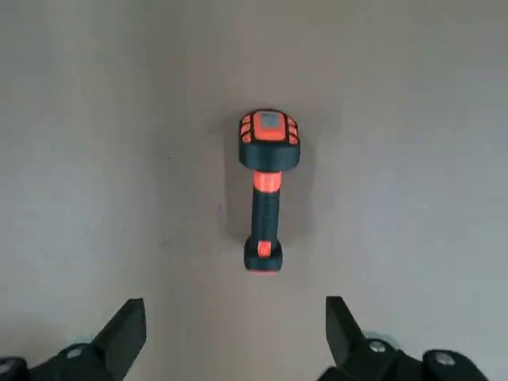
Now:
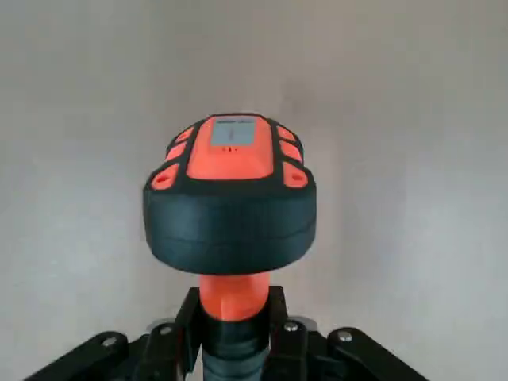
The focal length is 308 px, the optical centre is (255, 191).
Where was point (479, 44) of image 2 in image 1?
[341, 79]
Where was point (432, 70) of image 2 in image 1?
[316, 93]
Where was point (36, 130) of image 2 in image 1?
[63, 127]
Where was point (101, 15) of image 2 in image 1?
[108, 54]
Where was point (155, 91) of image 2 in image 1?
[144, 103]
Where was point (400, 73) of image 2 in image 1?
[297, 94]
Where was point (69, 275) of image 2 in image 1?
[86, 226]
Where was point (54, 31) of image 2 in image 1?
[77, 63]
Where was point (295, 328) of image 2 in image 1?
on the gripper
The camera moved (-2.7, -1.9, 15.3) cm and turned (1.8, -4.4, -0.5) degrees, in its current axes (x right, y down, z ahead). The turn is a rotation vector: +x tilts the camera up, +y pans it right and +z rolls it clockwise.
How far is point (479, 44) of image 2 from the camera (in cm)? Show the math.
Match in image 1: (341, 79)
Lens distortion: small
With the camera's turn undone = (341, 79) rotated by (-1.8, 4.4, 0.5) degrees = (367, 88)
Parallax in x = 367 − 479 = -112 px
Pixels from centre = 367 − 255 = 112 px
Depth = (focal length × move right − pixels from centre × move ahead) ÷ parallax = (308 × (-2.7) − 112 × 15.3) ÷ (-112) = (-831.6 − 1713.6) ÷ (-112) = -2545.2 ÷ (-112) = 22.7 cm
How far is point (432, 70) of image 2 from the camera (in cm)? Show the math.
Match in image 1: (316, 93)
Lens distortion: small
With the camera's turn undone = (316, 93) rotated by (-1.8, 4.4, 0.5) degrees = (341, 103)
Parallax in x = 341 − 432 = -91 px
Pixels from centre = 341 − 255 = 86 px
Depth = (focal length × move right − pixels from centre × move ahead) ÷ parallax = (308 × (-2.7) − 86 × 15.3) ÷ (-91) = (-831.6 − 1315.8) ÷ (-91) = -2147.4 ÷ (-91) = 23.6 cm
